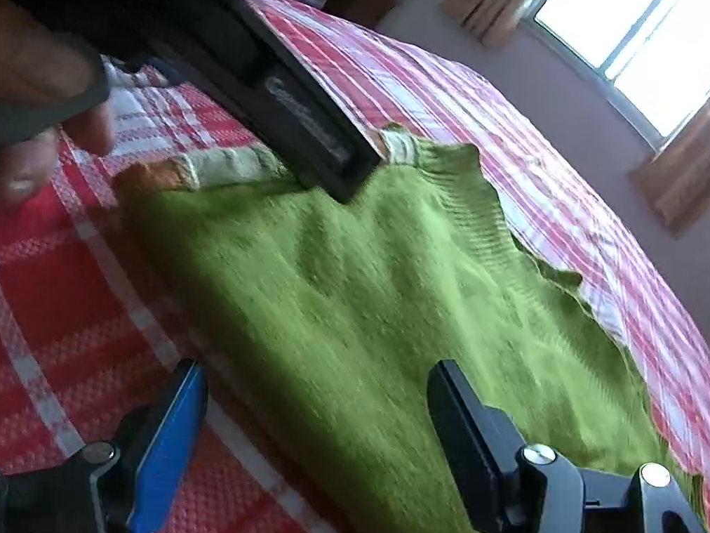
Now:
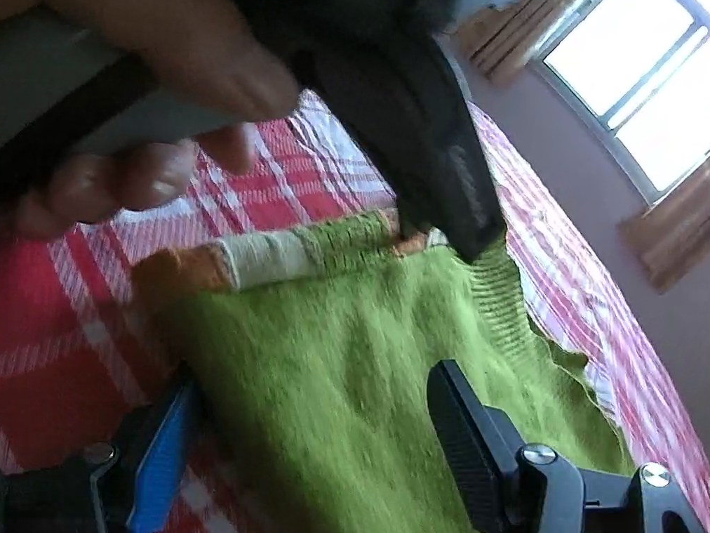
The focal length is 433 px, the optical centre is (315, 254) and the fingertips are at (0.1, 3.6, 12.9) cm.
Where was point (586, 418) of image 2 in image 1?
[581, 329]
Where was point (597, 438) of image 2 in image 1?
[595, 349]
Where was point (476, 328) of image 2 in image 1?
[447, 235]
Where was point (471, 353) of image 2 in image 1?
[438, 257]
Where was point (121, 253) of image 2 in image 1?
[107, 174]
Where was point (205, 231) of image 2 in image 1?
[172, 148]
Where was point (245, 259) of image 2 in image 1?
[203, 166]
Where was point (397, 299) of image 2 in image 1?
[357, 203]
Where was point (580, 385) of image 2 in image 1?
[573, 298]
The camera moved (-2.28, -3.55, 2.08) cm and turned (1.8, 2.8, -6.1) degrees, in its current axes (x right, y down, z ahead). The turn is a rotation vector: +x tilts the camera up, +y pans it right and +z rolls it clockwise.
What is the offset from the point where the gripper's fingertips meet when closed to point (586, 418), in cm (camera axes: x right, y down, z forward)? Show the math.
Same point in image 1: (581, 329)
Lens distortion: too large to triangulate
Depth by eye ≈ 24.9 cm
Right of the camera ≈ 19.4 cm
Down from the camera ≈ 11.8 cm
Offset = (right, down, depth) − fingertips = (19.4, 11.8, 24.9) − (0.1, 3.6, 12.9) = (19.3, 8.2, 12.0) cm
If I closed now, would that point be between the fingertips? no
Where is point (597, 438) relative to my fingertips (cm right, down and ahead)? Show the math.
Same point in image 1: (595, 349)
Lens distortion: too large to triangulate
Depth by eye ≈ 24.2 cm
Right of the camera ≈ 20.4 cm
Down from the camera ≈ 13.3 cm
Offset = (right, down, depth) − fingertips = (20.4, 13.3, 24.2) − (0.1, 3.6, 12.9) = (20.3, 9.7, 11.3) cm
If I closed now, would that point be between the fingertips? no
